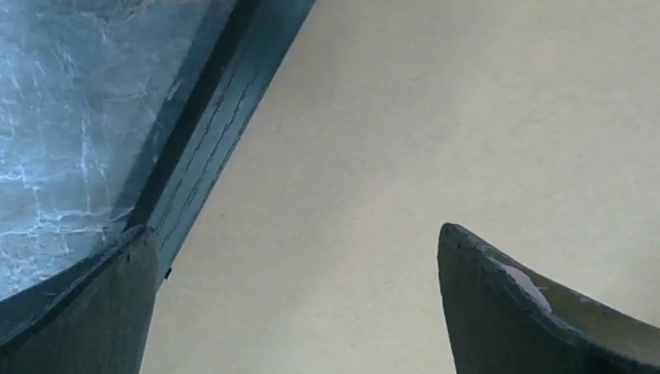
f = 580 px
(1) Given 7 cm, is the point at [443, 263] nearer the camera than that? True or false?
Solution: False
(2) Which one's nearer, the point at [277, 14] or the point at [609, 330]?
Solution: point at [609, 330]
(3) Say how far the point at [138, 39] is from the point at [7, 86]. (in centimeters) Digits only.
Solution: 3.8
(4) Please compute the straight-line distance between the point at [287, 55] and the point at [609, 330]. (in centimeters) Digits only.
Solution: 12.3
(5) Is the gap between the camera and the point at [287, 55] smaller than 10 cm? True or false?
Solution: False
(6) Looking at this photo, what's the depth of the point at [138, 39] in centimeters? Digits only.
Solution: 15.9
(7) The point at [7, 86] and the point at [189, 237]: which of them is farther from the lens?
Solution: point at [189, 237]
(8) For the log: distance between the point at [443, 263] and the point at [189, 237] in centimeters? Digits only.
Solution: 9.6
